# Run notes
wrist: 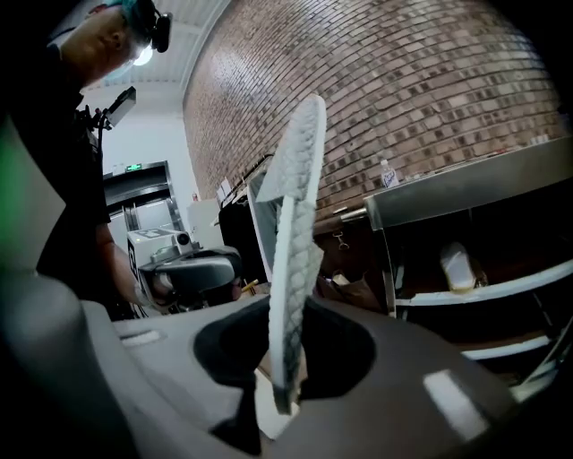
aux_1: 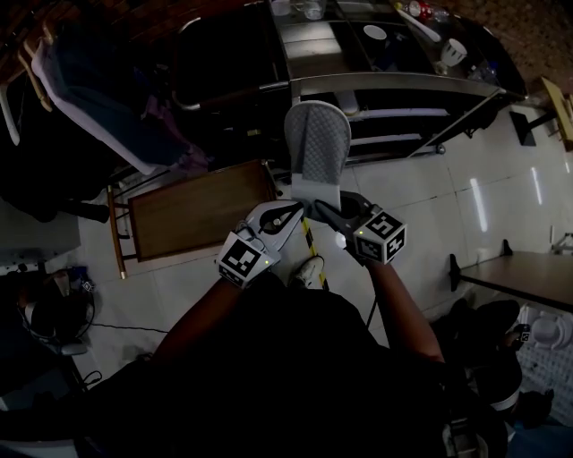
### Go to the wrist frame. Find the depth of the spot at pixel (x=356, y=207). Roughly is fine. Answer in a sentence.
The spot at pixel (x=356, y=207) lies at roughly 71 cm from the camera.

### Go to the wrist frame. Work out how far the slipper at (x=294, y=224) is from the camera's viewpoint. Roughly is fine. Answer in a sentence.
The distance between the lens and the slipper at (x=294, y=224) is 9 cm.

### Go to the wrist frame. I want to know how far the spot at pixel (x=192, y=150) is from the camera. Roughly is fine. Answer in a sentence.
In camera coordinates, the spot at pixel (x=192, y=150) has a depth of 227 cm.

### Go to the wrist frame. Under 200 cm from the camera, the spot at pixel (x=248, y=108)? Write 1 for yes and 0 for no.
1

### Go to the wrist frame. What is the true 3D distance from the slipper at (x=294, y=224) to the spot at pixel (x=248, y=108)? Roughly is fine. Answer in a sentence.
The 3D distance between the slipper at (x=294, y=224) and the spot at pixel (x=248, y=108) comes to 150 cm.

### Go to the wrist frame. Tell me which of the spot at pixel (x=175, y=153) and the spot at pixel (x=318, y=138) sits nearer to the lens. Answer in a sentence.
The nearer to the camera, of the spot at pixel (x=175, y=153) and the spot at pixel (x=318, y=138), is the spot at pixel (x=318, y=138).

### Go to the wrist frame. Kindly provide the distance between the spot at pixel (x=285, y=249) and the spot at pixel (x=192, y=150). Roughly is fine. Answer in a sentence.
Measured point to point, the spot at pixel (x=285, y=249) and the spot at pixel (x=192, y=150) are 341 cm apart.

